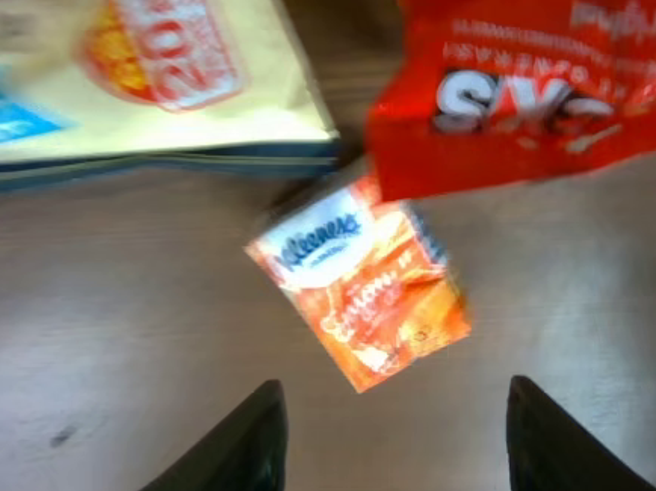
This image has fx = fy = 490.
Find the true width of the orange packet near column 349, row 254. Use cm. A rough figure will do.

5cm

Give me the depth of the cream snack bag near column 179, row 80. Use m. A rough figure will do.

0.13m

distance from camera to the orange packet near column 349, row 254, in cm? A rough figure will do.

16cm

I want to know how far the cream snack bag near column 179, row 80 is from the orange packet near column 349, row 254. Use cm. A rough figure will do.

7cm

